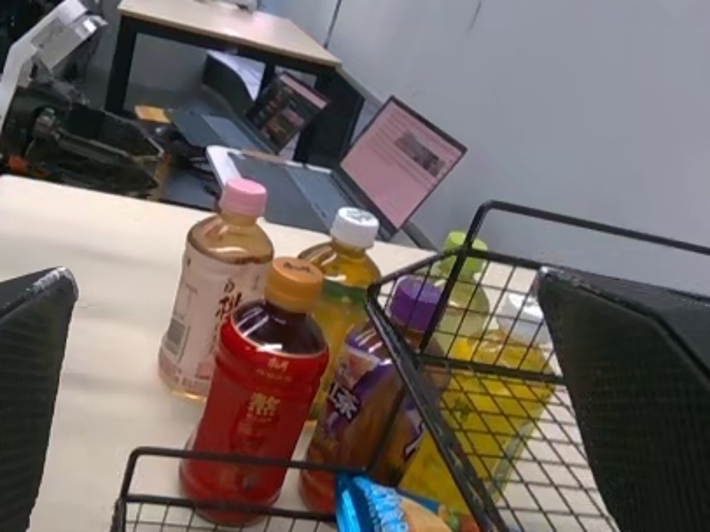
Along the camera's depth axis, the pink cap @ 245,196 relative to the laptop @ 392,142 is closer.
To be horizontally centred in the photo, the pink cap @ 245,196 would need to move right.
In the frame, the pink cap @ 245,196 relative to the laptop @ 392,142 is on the left.
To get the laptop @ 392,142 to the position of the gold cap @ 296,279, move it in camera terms 25.5 centimeters to the left, 20.0 centimeters down and 104.7 centimeters back.
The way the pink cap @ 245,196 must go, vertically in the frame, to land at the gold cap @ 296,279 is down.
